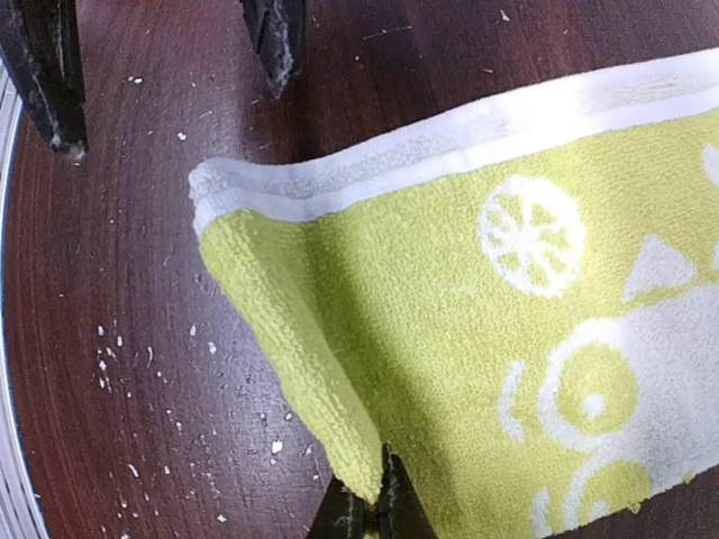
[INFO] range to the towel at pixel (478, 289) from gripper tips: 6 cm
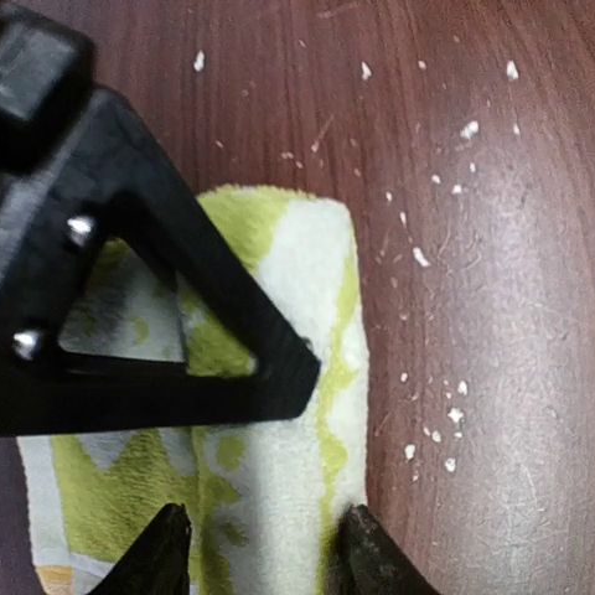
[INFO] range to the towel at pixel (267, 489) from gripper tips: 1 cm
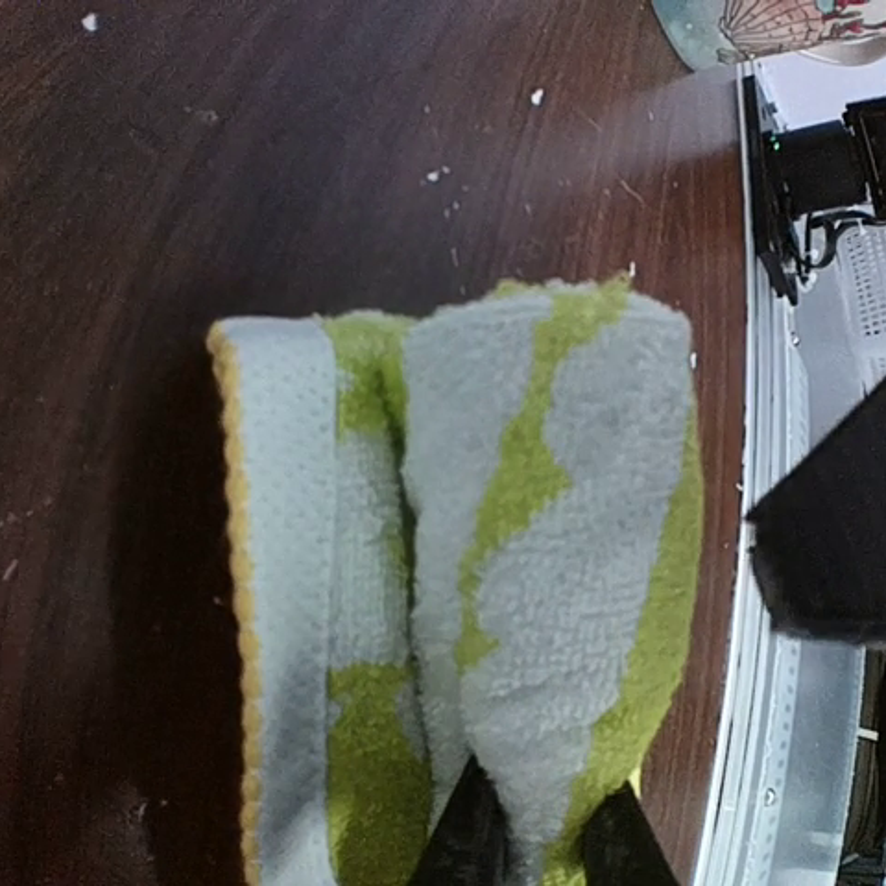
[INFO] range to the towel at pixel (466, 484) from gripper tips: 6 cm
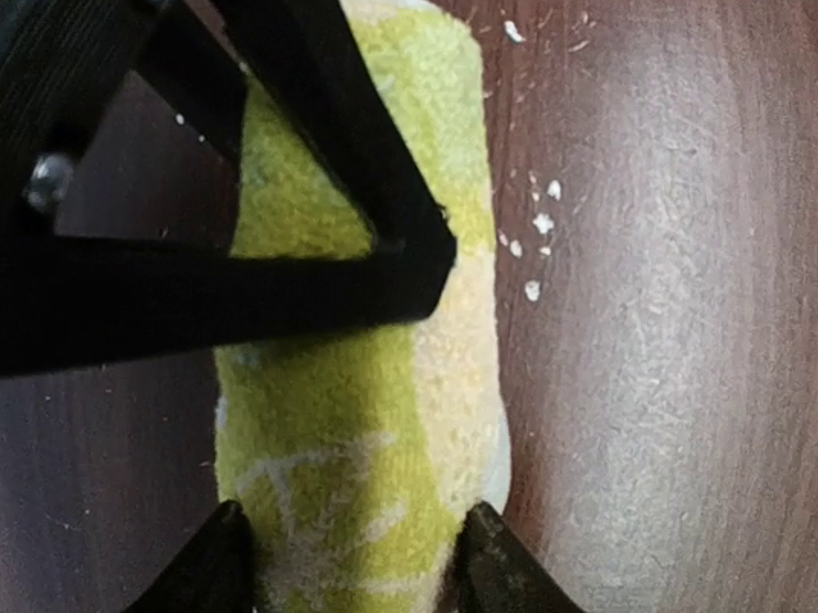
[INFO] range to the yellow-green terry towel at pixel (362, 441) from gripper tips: 3 cm
